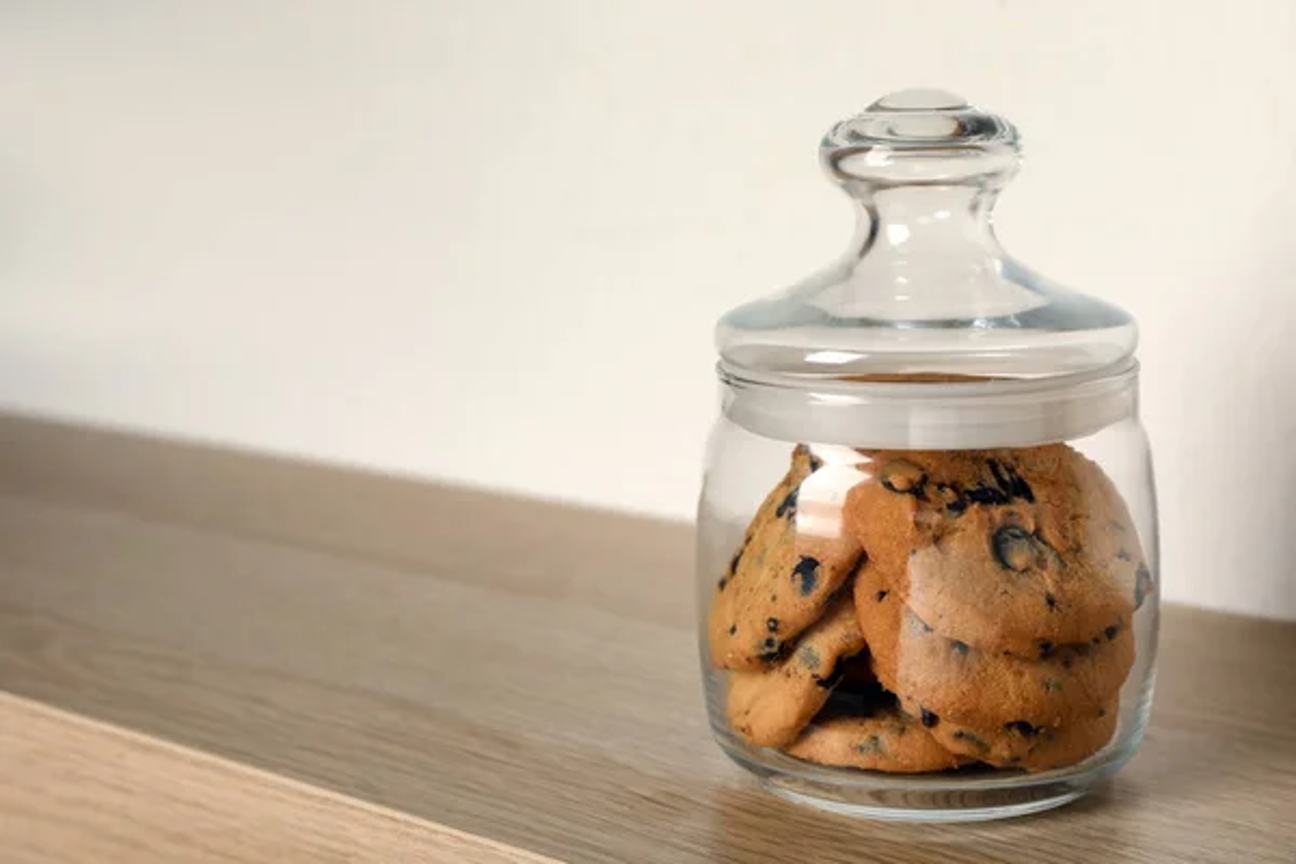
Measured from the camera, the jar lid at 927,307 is 54.9 cm away.
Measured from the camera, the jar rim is 53.0 cm away.
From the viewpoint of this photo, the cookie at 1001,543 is 52.5 cm away.
